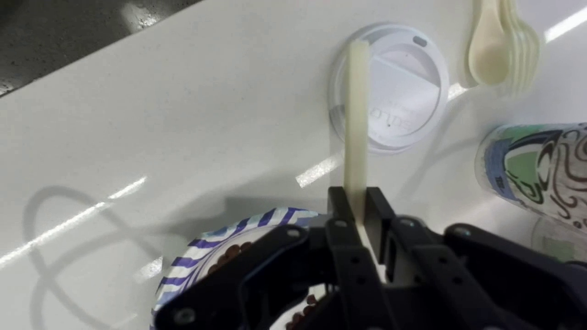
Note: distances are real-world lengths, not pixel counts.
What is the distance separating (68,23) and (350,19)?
95.2cm

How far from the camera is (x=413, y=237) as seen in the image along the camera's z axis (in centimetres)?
11.8

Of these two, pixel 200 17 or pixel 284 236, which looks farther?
pixel 200 17

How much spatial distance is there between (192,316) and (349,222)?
6.6cm

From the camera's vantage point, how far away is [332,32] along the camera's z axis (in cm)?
22.0

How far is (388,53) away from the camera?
0.216 meters

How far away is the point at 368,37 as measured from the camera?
21.8 cm

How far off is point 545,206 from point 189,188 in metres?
0.232

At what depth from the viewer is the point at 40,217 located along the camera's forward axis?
0.196m

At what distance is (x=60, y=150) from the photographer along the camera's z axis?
0.628 feet

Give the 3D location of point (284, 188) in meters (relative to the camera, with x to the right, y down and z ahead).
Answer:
(-0.008, 0.015, 0.234)

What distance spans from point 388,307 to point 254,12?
0.185 meters

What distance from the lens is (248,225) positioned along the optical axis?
194 mm

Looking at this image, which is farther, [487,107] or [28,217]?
[487,107]

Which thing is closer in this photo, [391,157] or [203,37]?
[203,37]

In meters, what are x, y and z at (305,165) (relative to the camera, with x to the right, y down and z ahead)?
(0.006, -0.001, 0.235)

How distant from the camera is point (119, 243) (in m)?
0.211

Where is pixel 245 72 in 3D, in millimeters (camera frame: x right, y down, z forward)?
(-32, -59, 210)

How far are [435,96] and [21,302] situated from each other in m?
0.293

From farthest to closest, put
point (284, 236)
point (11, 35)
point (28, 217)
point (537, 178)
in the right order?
point (11, 35) > point (537, 178) > point (28, 217) > point (284, 236)

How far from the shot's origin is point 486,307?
0.251 feet

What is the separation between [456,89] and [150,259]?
249 millimetres

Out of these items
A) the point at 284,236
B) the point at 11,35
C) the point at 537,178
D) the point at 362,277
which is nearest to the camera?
the point at 362,277
